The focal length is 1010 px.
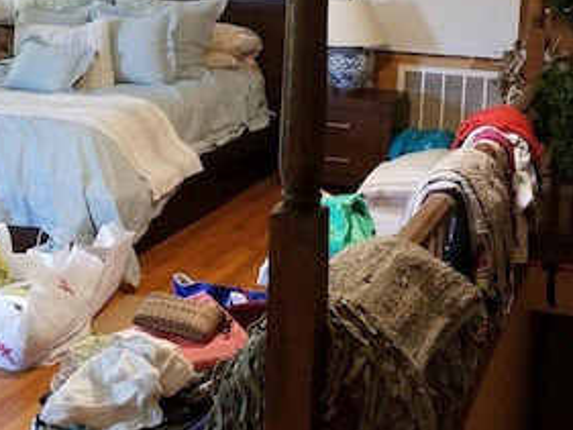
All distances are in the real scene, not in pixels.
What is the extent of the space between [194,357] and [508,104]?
1.92 m

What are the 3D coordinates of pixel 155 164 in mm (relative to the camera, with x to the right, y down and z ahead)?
(-588, -235, 4615)

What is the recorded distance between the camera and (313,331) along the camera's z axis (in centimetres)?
144

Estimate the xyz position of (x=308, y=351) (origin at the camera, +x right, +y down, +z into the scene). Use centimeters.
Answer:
(3, 19, 145)

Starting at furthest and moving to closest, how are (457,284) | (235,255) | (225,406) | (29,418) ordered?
1. (235,255)
2. (29,418)
3. (457,284)
4. (225,406)

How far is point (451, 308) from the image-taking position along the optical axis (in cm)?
198

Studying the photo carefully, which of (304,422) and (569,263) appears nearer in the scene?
(304,422)

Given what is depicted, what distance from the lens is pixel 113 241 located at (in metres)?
4.11

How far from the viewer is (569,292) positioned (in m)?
3.97

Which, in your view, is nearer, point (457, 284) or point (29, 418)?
point (457, 284)

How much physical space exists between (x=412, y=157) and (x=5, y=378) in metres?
1.81

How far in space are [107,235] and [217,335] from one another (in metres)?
1.78

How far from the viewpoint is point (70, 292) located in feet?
12.6

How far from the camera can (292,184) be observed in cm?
137

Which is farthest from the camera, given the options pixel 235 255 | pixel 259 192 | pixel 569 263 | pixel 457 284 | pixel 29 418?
pixel 259 192

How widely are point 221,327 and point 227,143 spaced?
9.67 feet

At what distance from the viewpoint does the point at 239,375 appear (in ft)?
5.39

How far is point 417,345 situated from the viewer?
181 centimetres

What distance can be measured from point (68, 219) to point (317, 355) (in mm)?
2936

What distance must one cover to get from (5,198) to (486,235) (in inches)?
95.7

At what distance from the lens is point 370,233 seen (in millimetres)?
3245

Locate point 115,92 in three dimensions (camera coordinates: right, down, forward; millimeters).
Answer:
(-839, -606, 4989)

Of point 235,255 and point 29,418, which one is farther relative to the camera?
point 235,255
